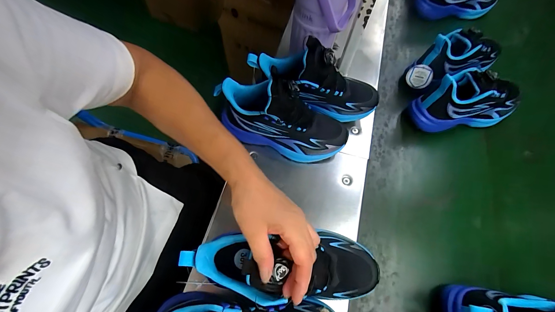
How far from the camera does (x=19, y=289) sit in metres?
0.187

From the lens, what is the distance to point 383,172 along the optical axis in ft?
1.538

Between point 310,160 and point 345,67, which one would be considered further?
point 345,67

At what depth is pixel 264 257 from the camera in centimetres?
24.8

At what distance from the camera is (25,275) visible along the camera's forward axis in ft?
0.620

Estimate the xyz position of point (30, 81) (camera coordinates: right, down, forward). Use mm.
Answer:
(-175, -53, 175)

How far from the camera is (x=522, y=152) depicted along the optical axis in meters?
0.494

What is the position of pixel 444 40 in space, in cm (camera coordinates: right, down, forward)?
(31.5, -21.6, 46.2)

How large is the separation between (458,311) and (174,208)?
1.491ft

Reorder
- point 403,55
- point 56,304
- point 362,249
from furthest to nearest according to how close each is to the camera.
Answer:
point 403,55 → point 362,249 → point 56,304

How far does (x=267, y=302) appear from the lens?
0.867 ft

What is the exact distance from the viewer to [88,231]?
218 millimetres

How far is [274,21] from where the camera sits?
0.977 m

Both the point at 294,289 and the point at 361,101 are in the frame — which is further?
the point at 361,101

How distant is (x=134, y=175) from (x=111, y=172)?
44 mm

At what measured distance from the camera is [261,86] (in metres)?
0.408

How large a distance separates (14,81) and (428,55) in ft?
1.988

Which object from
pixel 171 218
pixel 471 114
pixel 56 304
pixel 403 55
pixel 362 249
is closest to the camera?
pixel 56 304

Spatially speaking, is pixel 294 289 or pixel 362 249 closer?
pixel 294 289

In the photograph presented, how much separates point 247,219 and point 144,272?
0.224m

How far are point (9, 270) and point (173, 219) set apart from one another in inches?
9.43

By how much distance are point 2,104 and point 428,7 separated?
84.3 centimetres

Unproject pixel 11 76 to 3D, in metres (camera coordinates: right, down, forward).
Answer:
(-0.174, -0.052, 0.161)
